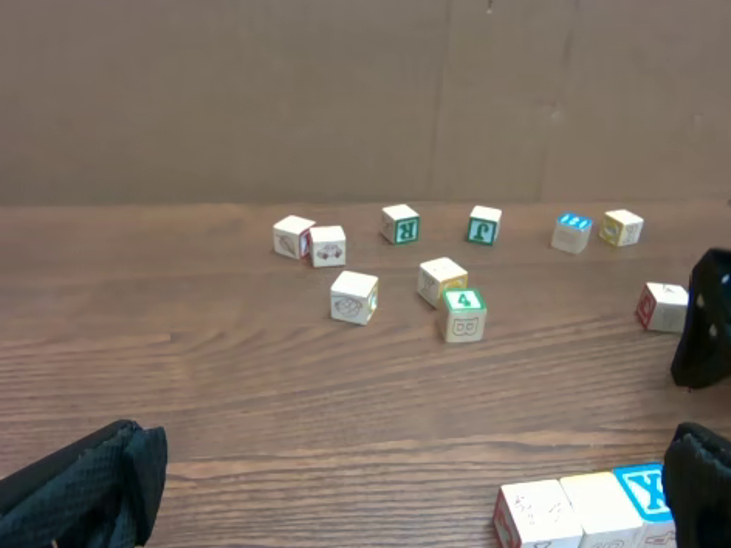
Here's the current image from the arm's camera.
Query: Give me the direct distance from the surface at (x=700, y=352) to the surface at (x=488, y=301).
[A] 4.5 inches [B] 2.9 inches [C] 10.8 inches [D] 7.0 inches
Result: D
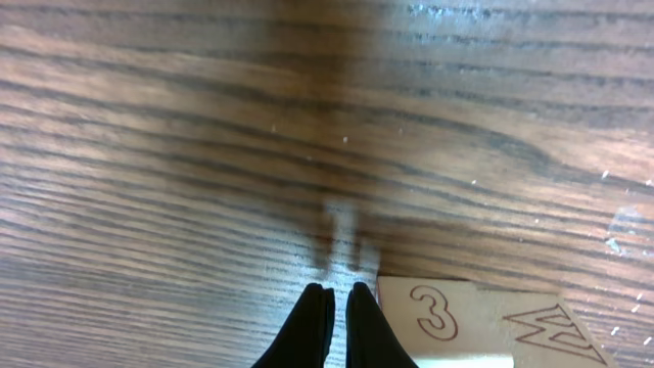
Query: Give me the direct distance from the surface at (x=434, y=231) to the surface at (x=106, y=225).
[A] 4.0 inches [B] 1.0 inches [C] 8.1 inches [D] 1.9 inches
Result: A
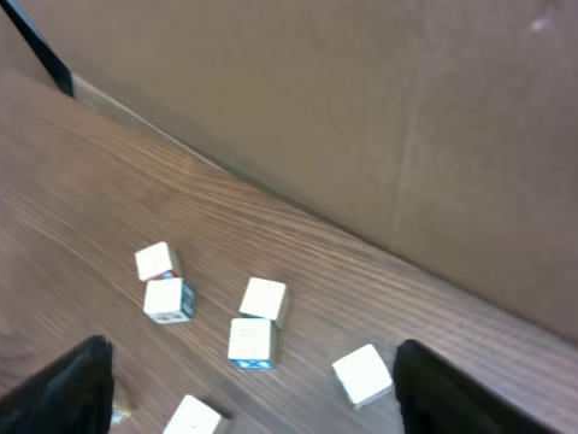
Query: Give me the direct distance from the surface at (x=159, y=29) to the surface at (x=496, y=411).
[A] 13.7 inches [B] 62.9 inches [C] 29.4 inches
Result: A
